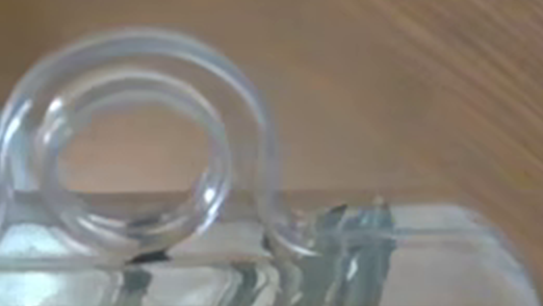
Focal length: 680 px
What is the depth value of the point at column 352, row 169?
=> I'd estimate 29.4 centimeters.
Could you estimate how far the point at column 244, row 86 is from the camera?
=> Its depth is about 27.5 centimeters.
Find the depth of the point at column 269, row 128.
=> I'd say 27.9 centimeters.
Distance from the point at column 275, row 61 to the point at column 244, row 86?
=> Best guess: 1.5 centimeters.
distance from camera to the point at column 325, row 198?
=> About 29.3 centimeters.
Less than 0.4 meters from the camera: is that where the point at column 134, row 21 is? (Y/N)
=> Y
